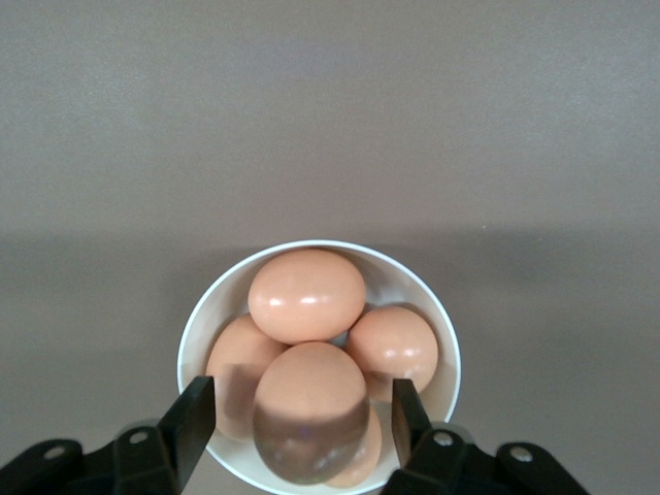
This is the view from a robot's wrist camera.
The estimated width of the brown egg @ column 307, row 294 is 0.05 metres.
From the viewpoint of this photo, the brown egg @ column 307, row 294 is 0.16 metres away.
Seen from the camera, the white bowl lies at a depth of 0.19 metres.
